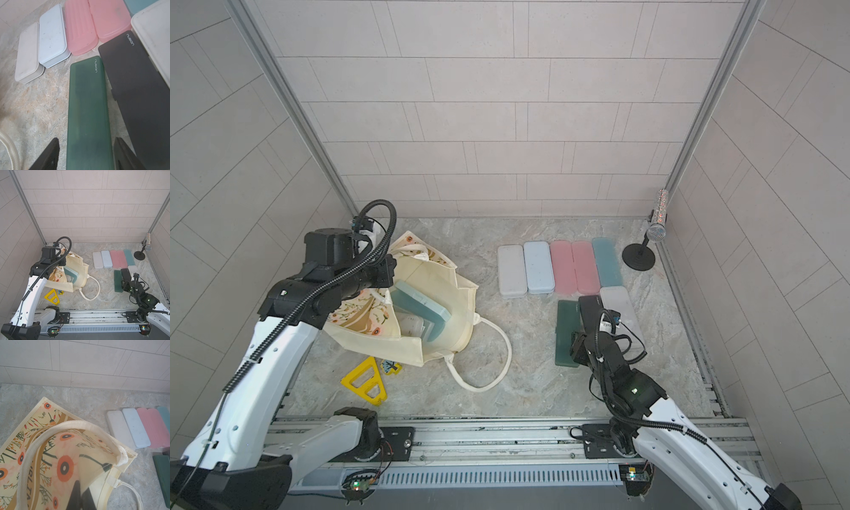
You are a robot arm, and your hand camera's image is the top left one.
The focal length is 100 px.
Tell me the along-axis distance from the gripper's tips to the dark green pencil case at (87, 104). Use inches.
approximately 3.1 inches
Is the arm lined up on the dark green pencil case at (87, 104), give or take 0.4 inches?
no
